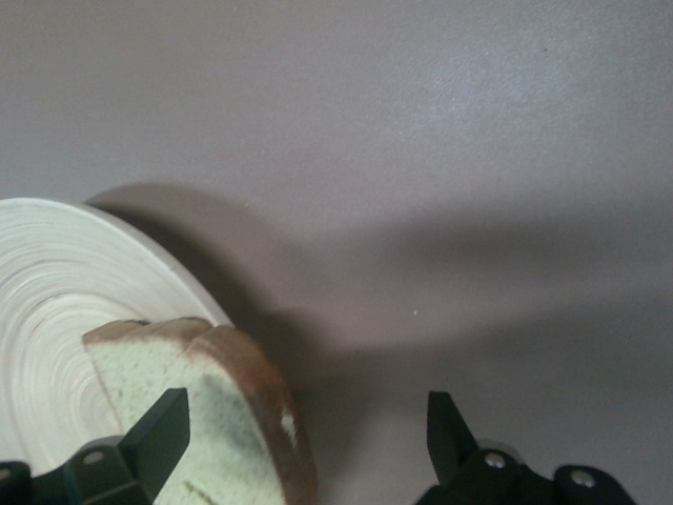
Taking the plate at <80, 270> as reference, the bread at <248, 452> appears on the right side in the photo.
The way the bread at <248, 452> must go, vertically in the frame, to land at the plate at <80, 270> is up.
